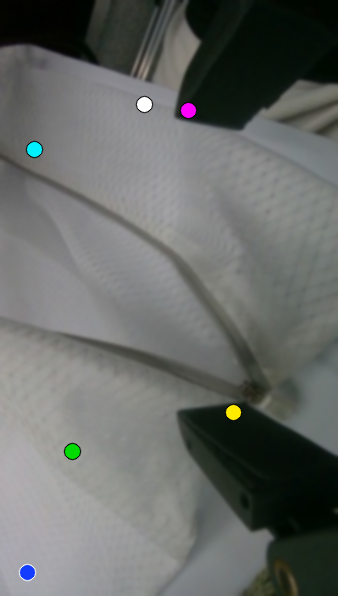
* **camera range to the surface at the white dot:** 0.204 meters
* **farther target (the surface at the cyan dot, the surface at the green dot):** the surface at the cyan dot
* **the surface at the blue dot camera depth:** 0.274 meters
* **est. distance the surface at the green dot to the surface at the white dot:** 0.211 meters
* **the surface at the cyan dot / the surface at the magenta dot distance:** 0.252 meters
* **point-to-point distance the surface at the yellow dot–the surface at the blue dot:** 0.321 meters
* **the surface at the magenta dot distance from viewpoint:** 0.084 meters
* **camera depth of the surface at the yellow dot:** 0.085 meters
